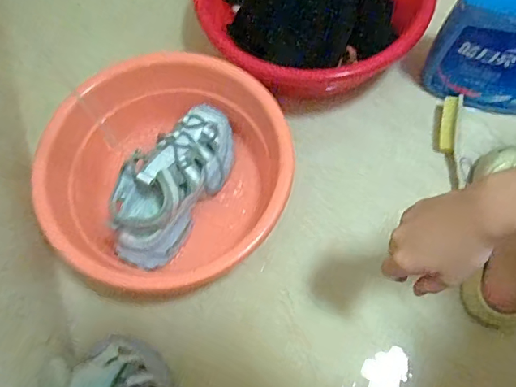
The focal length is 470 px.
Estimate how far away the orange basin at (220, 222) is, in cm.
68.5
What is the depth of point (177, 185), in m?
0.63
